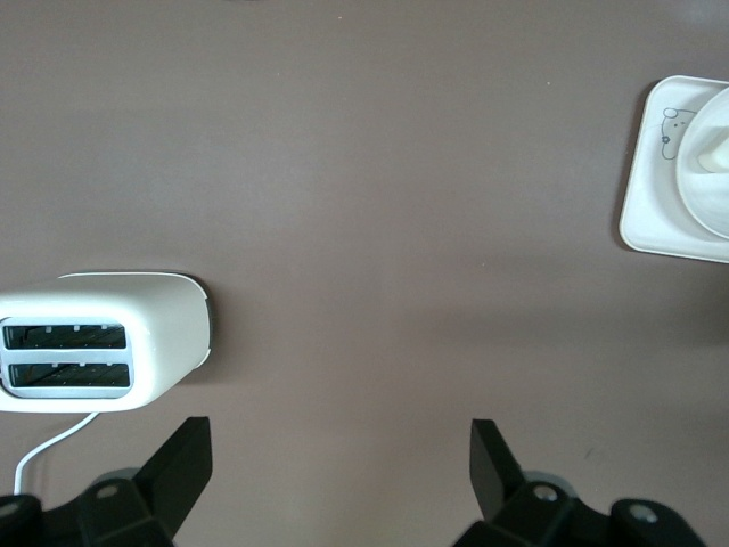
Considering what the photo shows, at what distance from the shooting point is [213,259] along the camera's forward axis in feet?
1.961

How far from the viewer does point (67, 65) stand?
0.565 meters

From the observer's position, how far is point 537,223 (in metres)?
0.584

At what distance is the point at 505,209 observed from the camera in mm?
582

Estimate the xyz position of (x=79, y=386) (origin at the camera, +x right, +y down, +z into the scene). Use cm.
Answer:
(-30.8, 11.5, 46.6)

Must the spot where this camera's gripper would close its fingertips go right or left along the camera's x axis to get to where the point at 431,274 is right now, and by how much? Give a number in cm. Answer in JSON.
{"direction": "right", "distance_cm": 9.5}

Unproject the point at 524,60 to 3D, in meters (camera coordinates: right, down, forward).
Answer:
(0.199, -0.276, 0.556)

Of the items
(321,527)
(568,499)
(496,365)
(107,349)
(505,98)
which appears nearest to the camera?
(568,499)

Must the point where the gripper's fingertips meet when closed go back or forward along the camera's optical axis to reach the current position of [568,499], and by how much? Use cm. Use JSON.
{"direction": "back", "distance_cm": 6.2}

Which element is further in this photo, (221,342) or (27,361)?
(221,342)

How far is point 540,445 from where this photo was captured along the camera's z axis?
0.625m

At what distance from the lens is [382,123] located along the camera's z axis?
22.43 inches

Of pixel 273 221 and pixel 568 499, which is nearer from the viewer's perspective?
pixel 568 499

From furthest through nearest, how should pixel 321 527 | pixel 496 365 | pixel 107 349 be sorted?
pixel 321 527
pixel 496 365
pixel 107 349

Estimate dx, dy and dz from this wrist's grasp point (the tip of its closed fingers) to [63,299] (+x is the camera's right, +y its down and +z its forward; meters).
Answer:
(-0.301, -0.041, 0.283)

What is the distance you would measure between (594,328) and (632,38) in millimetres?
376

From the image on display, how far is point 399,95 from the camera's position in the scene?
565 mm

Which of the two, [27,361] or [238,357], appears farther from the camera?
[238,357]

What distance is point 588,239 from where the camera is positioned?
58.6cm

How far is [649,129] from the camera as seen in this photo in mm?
560

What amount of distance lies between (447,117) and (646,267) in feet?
1.096

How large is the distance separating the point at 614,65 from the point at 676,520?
2.017ft

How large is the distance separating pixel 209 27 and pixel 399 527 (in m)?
0.735

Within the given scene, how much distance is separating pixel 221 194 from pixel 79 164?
0.194 meters

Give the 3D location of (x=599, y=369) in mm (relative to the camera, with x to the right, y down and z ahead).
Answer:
(322, 127, 609)

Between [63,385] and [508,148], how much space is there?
593 millimetres

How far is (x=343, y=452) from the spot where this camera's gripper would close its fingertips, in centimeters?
50.6
